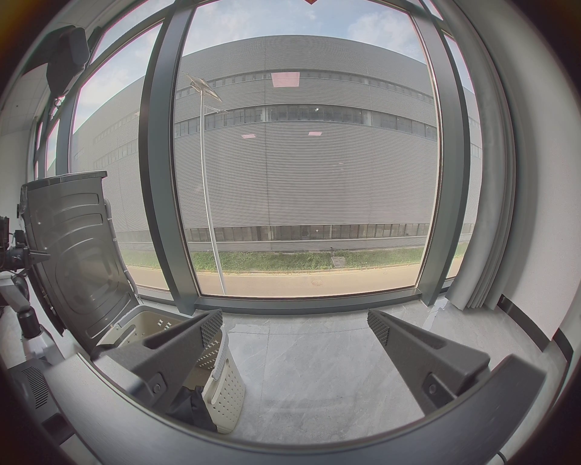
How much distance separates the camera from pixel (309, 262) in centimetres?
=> 81.0 cm
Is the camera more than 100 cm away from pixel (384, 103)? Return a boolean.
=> false
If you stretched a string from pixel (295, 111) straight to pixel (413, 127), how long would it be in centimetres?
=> 61.6 cm
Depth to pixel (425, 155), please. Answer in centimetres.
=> 62.9 cm
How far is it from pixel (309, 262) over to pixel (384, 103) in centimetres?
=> 89.4 cm
